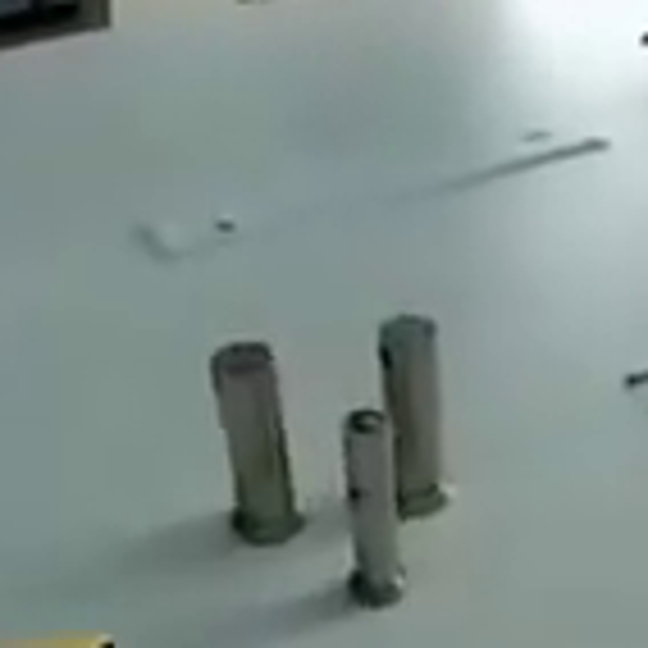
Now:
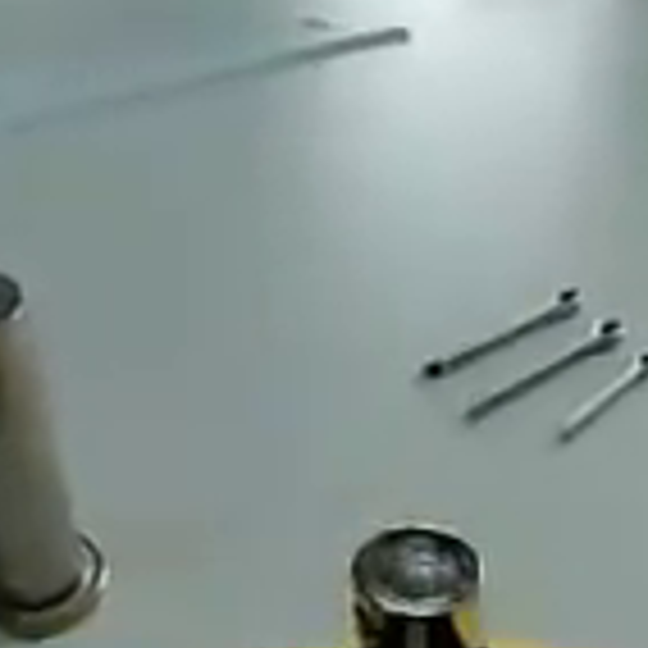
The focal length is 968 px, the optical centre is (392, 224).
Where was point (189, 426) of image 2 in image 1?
[487, 407]
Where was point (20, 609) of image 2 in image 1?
[406, 496]
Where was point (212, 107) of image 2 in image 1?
[469, 202]
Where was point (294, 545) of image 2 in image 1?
[555, 467]
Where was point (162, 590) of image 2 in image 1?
[482, 490]
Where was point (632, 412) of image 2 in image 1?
out of view
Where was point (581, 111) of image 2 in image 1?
out of view
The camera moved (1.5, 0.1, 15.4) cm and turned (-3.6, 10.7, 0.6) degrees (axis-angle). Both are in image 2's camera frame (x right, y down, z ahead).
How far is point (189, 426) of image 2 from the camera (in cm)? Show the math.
Match in image 1: (487, 407)
Lens distortion: too large to triangulate
Depth ≈ 21.1 cm
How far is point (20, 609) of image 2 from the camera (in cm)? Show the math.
Match in image 1: (406, 496)
Lens distortion: too large to triangulate
Depth ≈ 15.5 cm
